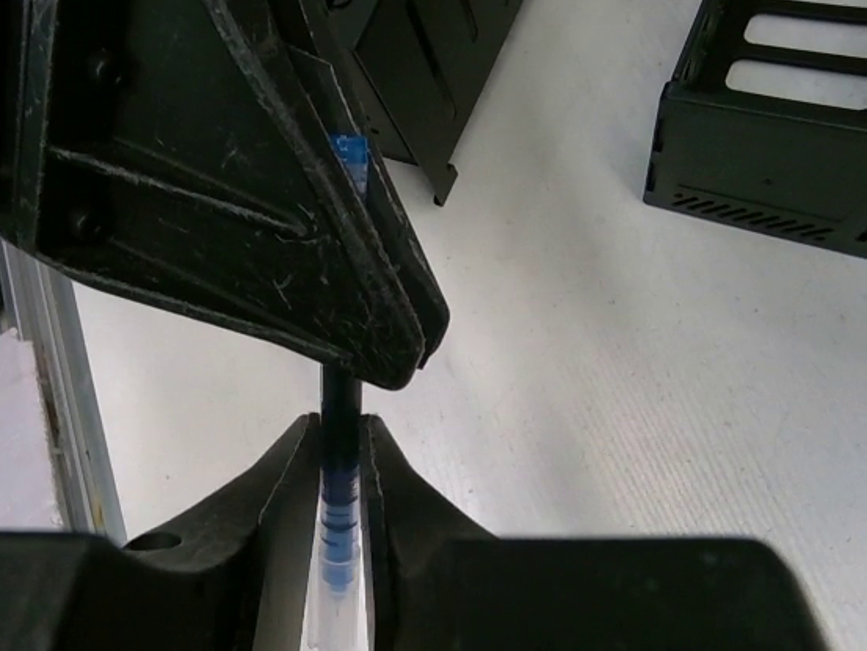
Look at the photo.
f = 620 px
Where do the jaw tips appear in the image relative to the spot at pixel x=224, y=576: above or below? Above.
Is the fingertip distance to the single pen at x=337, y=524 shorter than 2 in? Yes.
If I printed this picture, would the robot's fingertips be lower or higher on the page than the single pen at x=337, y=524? Higher.
